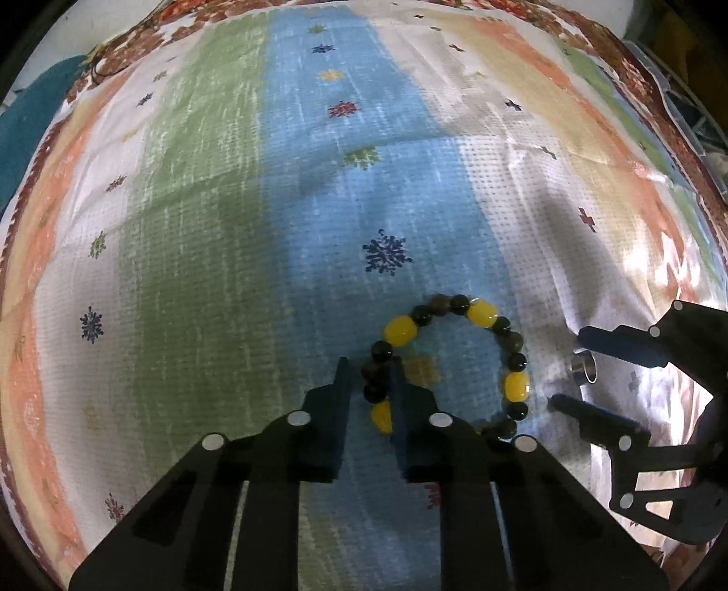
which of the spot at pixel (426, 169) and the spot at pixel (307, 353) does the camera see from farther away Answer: spot at pixel (426, 169)
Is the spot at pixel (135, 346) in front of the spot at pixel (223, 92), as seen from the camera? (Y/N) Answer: Y
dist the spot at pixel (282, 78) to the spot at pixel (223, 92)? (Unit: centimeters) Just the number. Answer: 5.2
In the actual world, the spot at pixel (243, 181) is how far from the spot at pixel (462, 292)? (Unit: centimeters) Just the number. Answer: 13.2
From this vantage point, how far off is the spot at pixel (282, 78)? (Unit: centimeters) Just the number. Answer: 16.7
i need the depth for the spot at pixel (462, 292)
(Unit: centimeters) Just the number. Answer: 12.7
